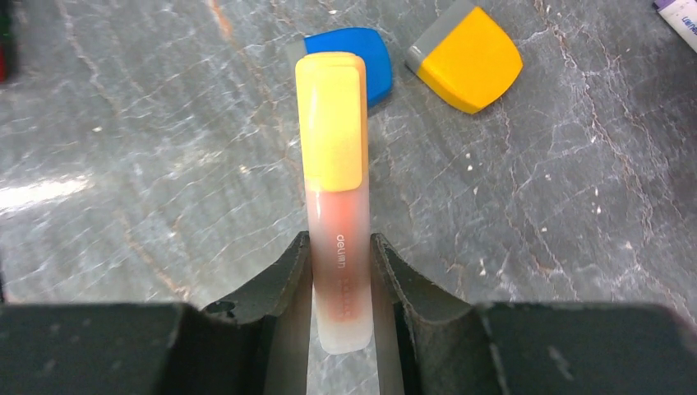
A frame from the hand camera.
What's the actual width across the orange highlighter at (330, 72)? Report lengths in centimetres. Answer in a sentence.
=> The real-world width of the orange highlighter at (330, 72) is close to 2.2cm.
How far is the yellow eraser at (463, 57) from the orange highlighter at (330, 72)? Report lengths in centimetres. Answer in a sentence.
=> The orange highlighter at (330, 72) lies at a distance from the yellow eraser at (463, 57) of about 10.5cm.
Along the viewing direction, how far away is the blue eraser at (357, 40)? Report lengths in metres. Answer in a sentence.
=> The estimated depth of the blue eraser at (357, 40) from the camera is 0.187m.
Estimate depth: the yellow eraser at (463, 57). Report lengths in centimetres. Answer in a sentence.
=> The camera sees the yellow eraser at (463, 57) at a depth of 18.4cm.
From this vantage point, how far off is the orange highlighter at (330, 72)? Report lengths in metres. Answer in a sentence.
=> Looking through the camera, the orange highlighter at (330, 72) is about 0.110m away.
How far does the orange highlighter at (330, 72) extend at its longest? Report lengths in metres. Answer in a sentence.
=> Measured end to end, the orange highlighter at (330, 72) is approximately 0.114m.
